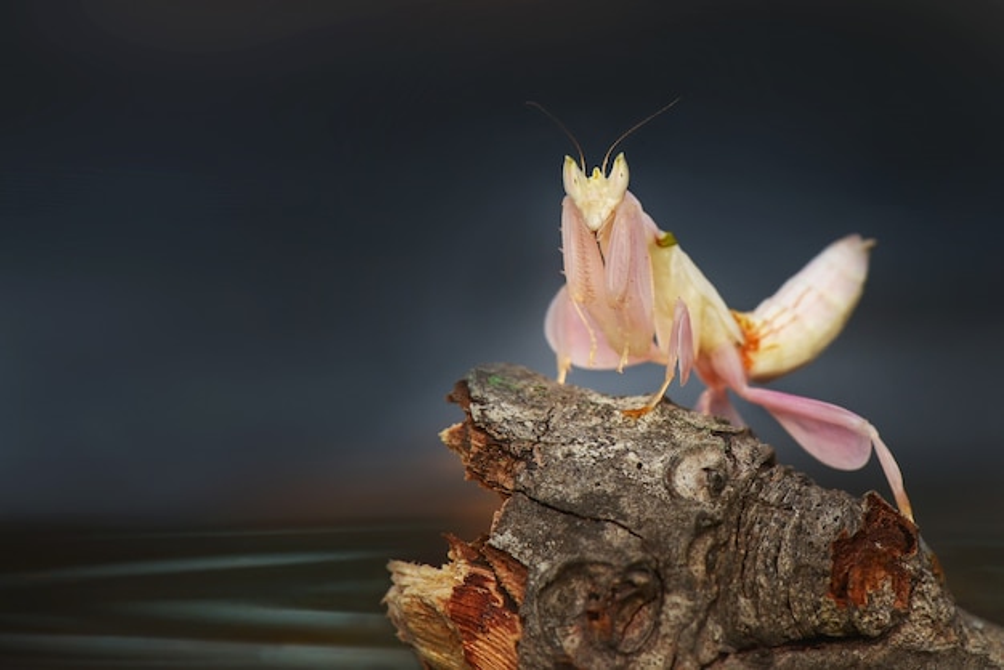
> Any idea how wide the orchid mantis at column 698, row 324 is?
28 mm
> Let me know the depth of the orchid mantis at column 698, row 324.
166 mm
